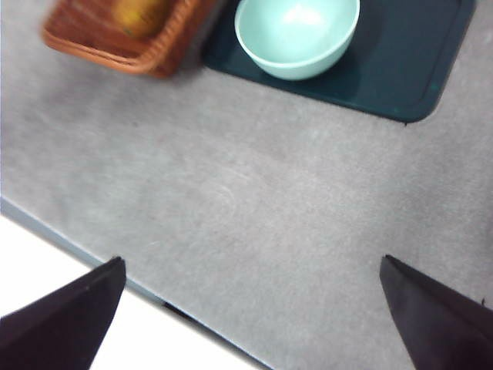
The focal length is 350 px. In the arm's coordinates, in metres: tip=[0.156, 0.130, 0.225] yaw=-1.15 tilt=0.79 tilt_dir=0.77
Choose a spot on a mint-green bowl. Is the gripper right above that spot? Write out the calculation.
Mint-green bowl: pixel (295, 38)
Spot straight below the gripper: (327, 297)
Gap right in the image ≈ -0.015 m
Gap up in the image ≈ 0.273 m
Image right, in the arm's axes = (cos(yaw), sin(yaw)) = (cos(-1.15), sin(-1.15)) = (0.408, -0.913)
Image up, in the arm's axes = (-sin(yaw), cos(yaw)) = (0.913, 0.408)
Move = gap right · image right + gap up · image up = -0.015 · (0.408, -0.913) + 0.273 · (0.913, 0.408) = (0.243, 0.125) m
New position = tip + move = (0.156, 0.130) + (0.243, 0.125) = (0.399, 0.255) m
Distance to move = √(0.243² + 0.125²) = 0.273 m
Lined up (within 0.02 m)? 0.273 ≥ 0.02, so no
